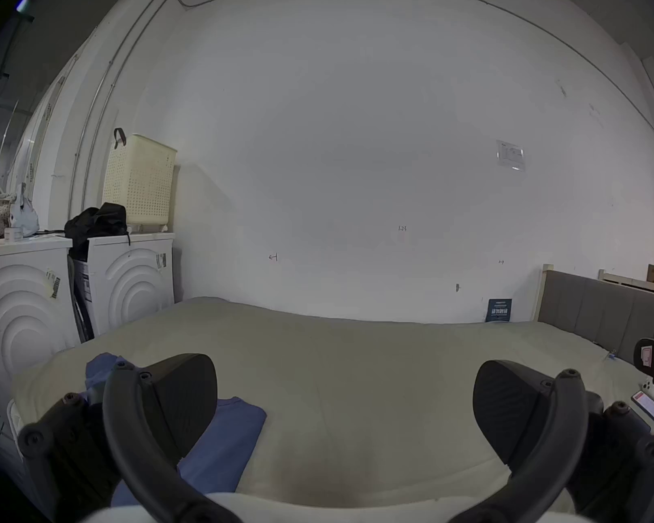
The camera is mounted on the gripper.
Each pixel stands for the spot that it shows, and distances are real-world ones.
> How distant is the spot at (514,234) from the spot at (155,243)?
Roughly 194.5 centimetres in a straight line.
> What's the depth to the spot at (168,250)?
108.3 centimetres from the camera.
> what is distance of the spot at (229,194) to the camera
About 116.7 centimetres.
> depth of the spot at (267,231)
Estimated at 116.2 centimetres.
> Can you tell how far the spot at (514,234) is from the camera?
It's 100.5 centimetres away.
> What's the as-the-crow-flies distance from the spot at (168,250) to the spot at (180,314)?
It's about 40.3 centimetres.
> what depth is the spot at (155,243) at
The depth is 97.0 centimetres.
